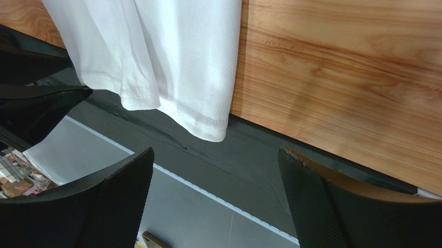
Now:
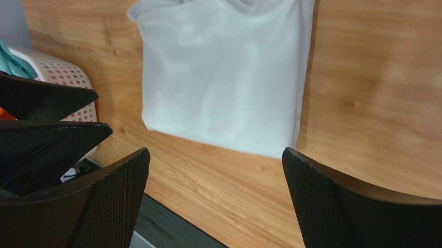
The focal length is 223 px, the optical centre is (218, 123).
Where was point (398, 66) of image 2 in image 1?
out of view
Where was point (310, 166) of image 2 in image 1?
on the gripper
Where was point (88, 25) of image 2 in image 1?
out of view
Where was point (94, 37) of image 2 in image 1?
out of view
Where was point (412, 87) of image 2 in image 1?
out of view
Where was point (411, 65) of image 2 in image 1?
out of view
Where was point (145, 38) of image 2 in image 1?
out of view
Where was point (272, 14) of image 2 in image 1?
out of view
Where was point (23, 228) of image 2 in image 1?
on the gripper
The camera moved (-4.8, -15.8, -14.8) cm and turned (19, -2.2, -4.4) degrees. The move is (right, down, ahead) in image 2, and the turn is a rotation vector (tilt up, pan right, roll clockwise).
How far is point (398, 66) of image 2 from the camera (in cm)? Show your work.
Match in image 1: out of view, so can't triangulate
Depth by eye: about 17.5 cm
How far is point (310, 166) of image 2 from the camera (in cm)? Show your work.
Match in image 1: it moves with the camera, so can't triangulate
Depth by eye: about 10.6 cm
